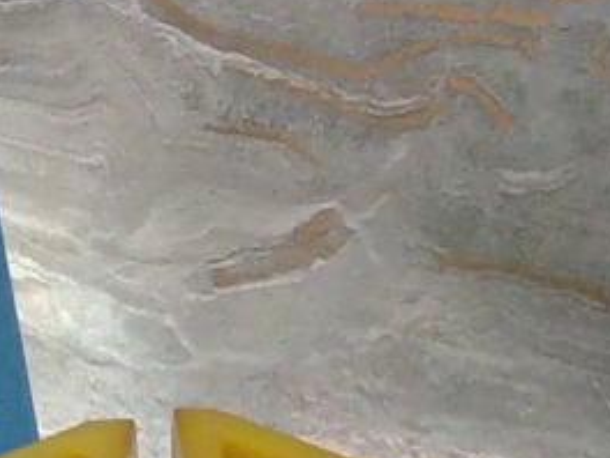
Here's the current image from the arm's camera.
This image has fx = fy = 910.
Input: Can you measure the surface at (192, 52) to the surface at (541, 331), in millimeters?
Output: Approx. 58 millimeters
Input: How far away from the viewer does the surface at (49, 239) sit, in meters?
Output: Approx. 0.149 meters
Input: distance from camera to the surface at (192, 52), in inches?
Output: Approx. 5.0 inches
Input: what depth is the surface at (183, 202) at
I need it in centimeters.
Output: Approx. 13.3 centimeters
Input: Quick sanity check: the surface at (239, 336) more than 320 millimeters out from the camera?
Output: No
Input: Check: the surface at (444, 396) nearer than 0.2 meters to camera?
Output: Yes
